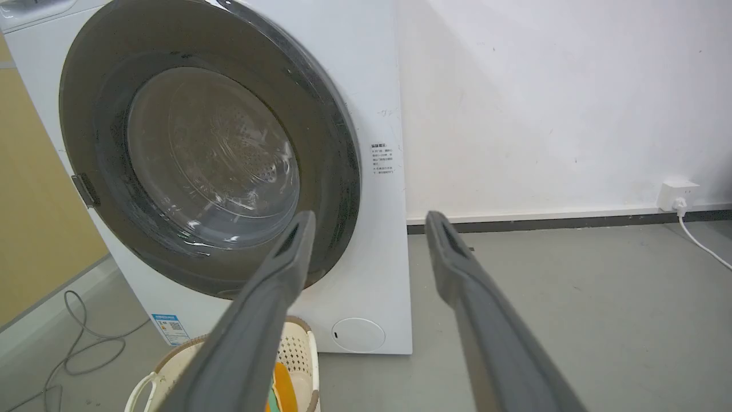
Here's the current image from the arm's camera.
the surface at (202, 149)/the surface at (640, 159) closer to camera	The surface at (202, 149)
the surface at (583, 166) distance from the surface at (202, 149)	107.6 centimetres
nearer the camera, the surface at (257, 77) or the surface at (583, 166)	The surface at (257, 77)
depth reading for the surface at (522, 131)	87.0 centimetres
